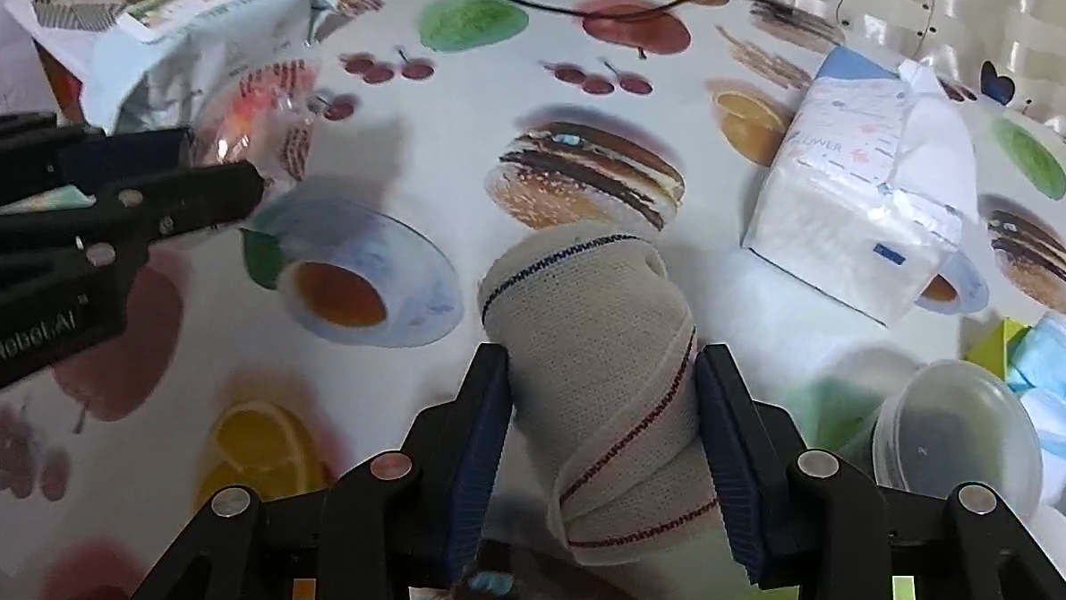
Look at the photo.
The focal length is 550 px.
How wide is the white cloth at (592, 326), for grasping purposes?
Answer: Approx. 0.039 meters.
